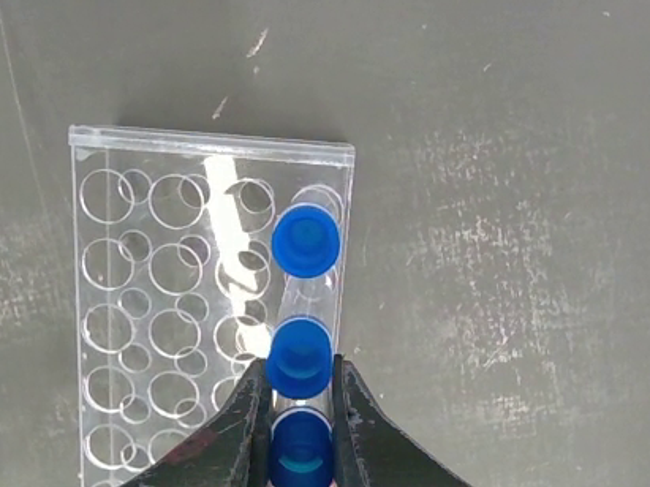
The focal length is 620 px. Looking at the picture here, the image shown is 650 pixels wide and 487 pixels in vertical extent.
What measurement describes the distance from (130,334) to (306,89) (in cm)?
10.0

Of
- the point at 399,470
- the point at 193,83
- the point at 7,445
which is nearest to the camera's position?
the point at 399,470

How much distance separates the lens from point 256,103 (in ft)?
0.642

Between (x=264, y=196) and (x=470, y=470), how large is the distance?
0.404 ft

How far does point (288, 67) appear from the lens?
7.62 inches

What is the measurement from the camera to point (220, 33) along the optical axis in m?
0.192

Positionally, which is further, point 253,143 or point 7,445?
point 7,445

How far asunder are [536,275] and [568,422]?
0.057m

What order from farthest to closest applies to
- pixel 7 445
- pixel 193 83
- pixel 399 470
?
pixel 7 445, pixel 193 83, pixel 399 470

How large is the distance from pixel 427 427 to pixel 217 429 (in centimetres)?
13.6

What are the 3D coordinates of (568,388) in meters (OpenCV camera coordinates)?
(0.086, 0.051, 0.214)

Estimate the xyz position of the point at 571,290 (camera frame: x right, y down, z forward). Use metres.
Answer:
(0.083, 0.016, 0.207)

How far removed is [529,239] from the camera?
20.4 cm

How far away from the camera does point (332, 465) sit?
116 mm

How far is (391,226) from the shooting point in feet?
0.667

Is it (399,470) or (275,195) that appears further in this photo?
(275,195)

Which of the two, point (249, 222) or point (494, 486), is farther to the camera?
point (494, 486)

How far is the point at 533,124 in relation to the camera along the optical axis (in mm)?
197

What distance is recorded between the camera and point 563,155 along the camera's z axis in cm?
19.9

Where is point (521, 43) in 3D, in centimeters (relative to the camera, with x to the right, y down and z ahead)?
(5.9, -6.0, 19.2)

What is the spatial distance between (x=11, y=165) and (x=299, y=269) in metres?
0.131

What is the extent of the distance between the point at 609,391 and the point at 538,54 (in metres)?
0.117

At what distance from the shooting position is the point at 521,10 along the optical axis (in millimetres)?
190
